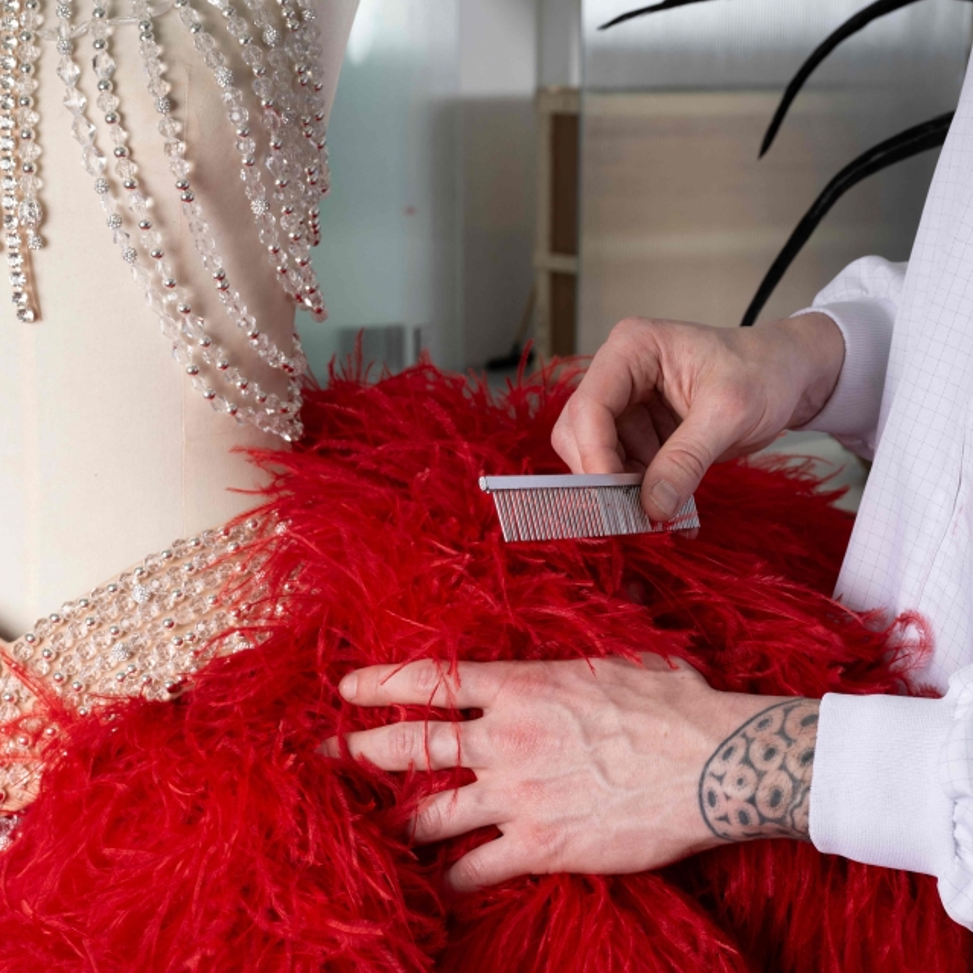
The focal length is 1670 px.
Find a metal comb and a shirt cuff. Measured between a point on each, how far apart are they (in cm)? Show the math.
Metal comb: pixel (576, 507), depth: about 70.0 cm
Shirt cuff: pixel (883, 781), depth: about 64.7 cm
Gap in the image plane: about 15.6 cm
Depth gap = 70.0 - 64.7 = 5.3 cm
Distance = sqrt(gap in the image plane^2 + depth gap^2) = sqrt(15.6^2 + 5.3^2) = 16.5 cm
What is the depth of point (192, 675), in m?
0.714
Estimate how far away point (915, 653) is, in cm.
74.6
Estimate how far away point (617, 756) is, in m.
0.677
